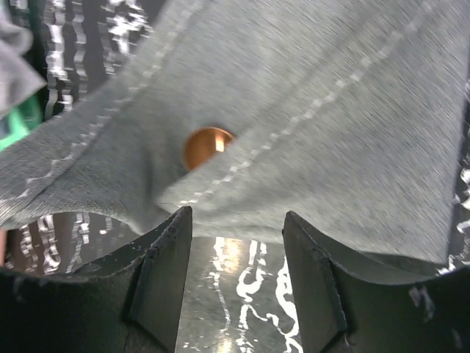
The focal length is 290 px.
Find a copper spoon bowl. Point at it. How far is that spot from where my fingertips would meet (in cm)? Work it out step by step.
Where the fingertips would meet: at (234, 217), depth ≈ 14.9 cm
Copper spoon bowl: at (208, 141), depth ≈ 26.3 cm
Ahead = object depth − fingertip depth = 26.3 − 14.9 = 11.4 cm
Right of the fingertips ≈ -2.5 cm
Down from the fingertips ≈ -5.4 cm
Total distance = √(ahead² + right² + down²) = √(11.4² + (-2.5)² + (-5.4)²) = 12.9 cm
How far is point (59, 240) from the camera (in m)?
0.380
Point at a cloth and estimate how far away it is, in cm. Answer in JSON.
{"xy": [338, 95], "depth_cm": 22.8}
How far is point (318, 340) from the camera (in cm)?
8.6
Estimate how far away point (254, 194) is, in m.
0.266
